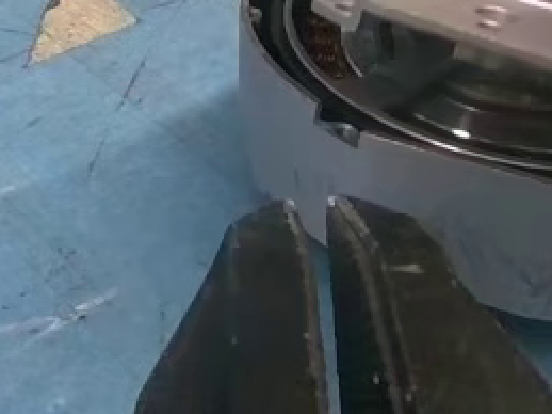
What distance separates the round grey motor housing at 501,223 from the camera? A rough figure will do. About 12 cm.
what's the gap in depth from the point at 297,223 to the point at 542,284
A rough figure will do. Roughly 3 cm farther from the camera.
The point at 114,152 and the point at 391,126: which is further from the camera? My answer is the point at 114,152.
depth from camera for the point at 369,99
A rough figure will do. Depth: 12 cm.
